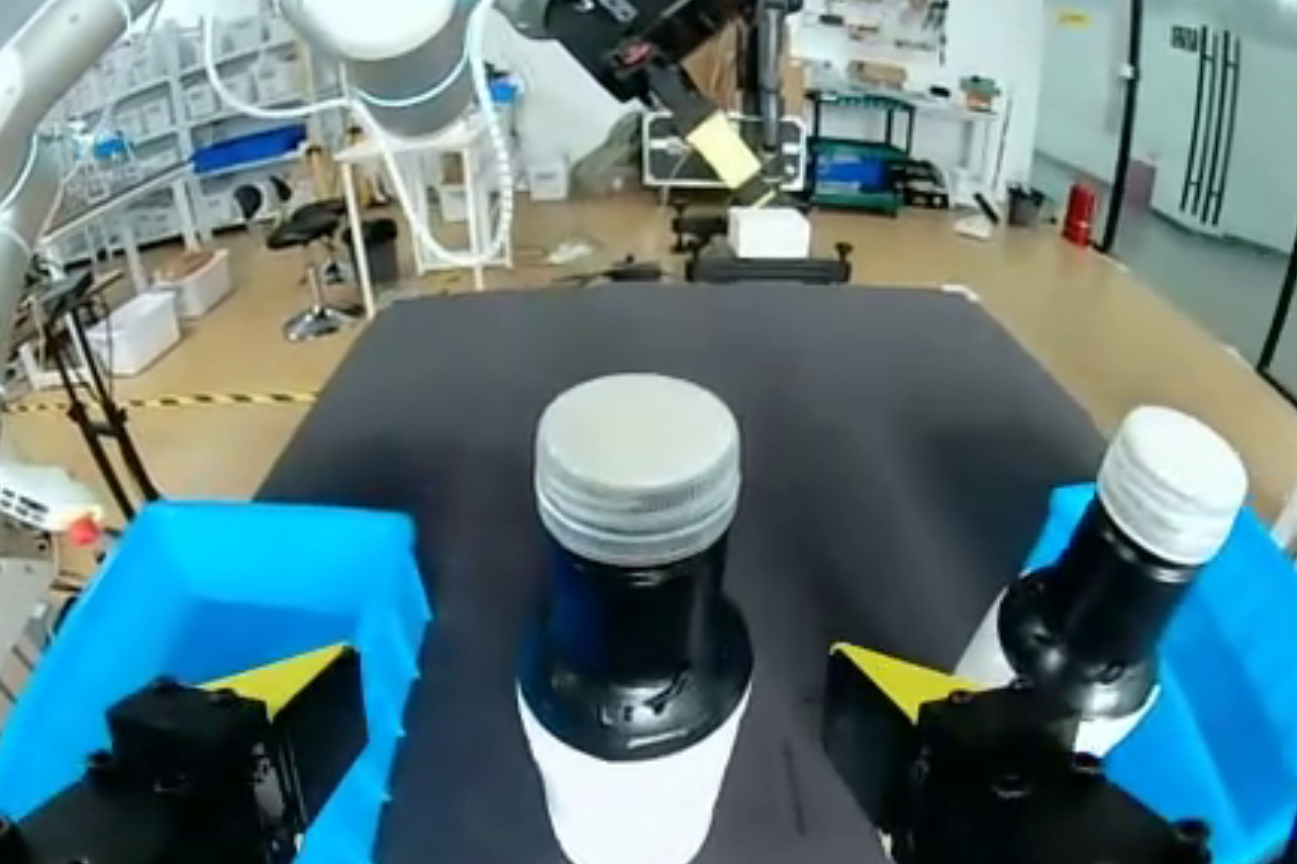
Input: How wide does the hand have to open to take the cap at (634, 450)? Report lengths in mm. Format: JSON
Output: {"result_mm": 36}
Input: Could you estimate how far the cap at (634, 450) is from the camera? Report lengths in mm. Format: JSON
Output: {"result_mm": 115}
